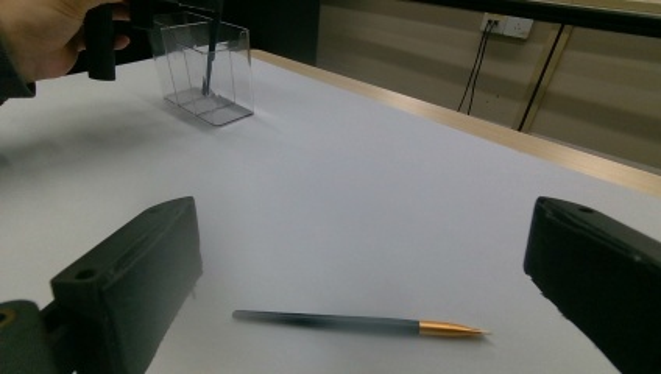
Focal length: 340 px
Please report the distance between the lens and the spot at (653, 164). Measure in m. ~1.219 m
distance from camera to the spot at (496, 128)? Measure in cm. ~47.5 cm
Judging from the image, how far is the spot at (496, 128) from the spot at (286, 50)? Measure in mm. ~1004 mm
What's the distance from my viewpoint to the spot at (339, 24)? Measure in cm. ~165.9 cm
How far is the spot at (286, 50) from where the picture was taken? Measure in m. ~1.286 m
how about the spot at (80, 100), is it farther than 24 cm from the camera Yes
